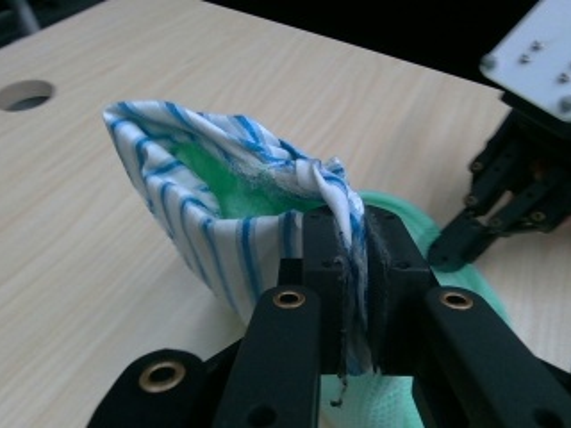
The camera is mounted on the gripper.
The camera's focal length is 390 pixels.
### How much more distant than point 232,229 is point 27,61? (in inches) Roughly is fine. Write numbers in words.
eleven inches

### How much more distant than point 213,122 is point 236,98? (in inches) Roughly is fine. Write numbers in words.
nine inches

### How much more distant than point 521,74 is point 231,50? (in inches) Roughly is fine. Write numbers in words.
ten inches

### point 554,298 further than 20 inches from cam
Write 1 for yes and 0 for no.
0

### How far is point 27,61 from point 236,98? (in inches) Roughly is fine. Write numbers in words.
eight inches

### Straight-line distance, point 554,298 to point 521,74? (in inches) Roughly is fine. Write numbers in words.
six inches

